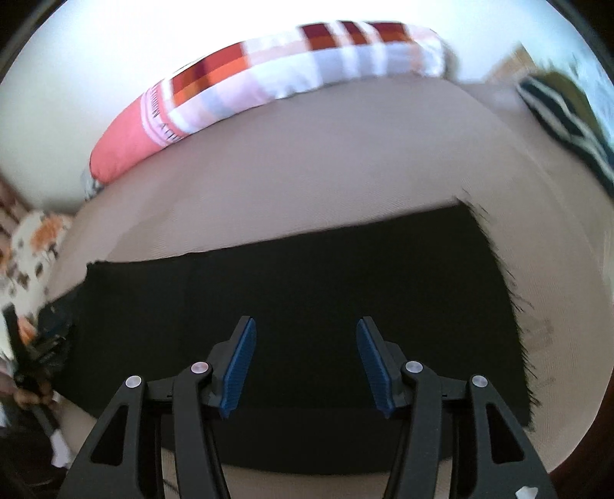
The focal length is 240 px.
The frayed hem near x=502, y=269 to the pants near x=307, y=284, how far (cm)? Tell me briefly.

Just about 16.9cm.

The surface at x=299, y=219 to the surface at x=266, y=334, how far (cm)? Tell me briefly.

Just about 11.2cm.

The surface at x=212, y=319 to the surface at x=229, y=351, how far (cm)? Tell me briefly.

Just about 12.1cm.

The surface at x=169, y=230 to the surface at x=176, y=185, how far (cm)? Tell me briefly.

Just about 10.7cm.

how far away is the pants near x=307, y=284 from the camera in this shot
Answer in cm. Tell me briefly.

It's 18.9cm away.

